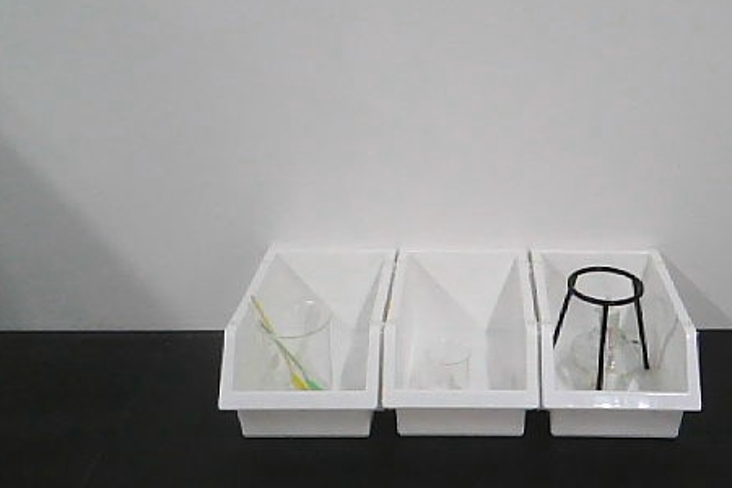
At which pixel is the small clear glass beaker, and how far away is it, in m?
(449, 358), 0.929 m
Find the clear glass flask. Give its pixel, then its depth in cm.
(618, 337), 86.6 cm
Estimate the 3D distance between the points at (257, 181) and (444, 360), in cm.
30.0
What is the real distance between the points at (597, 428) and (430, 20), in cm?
46.3
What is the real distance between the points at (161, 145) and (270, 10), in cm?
20.7
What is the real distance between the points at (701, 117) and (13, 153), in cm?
78.4
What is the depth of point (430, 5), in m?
0.849
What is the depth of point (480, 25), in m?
0.860
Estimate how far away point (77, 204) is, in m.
0.950
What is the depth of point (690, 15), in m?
0.860
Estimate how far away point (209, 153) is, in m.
0.919
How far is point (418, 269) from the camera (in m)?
0.967
